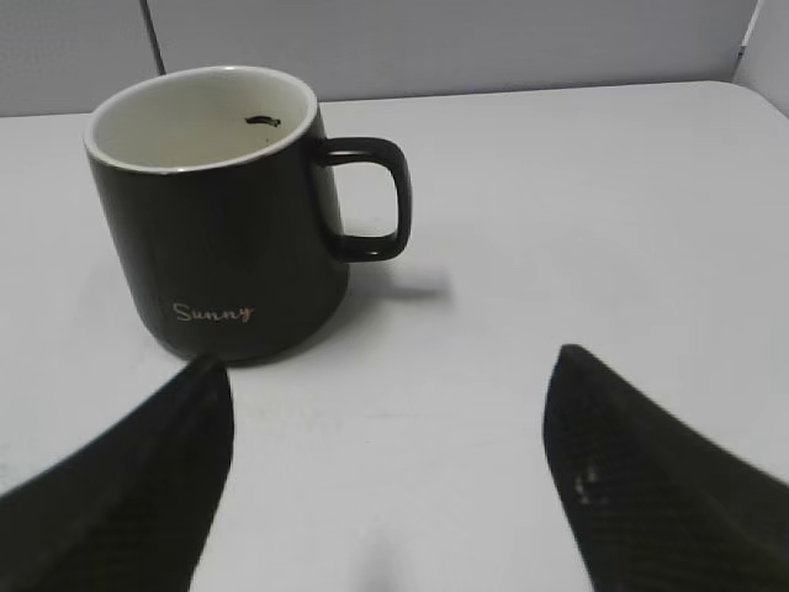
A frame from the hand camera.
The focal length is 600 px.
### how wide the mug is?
11.0 centimetres

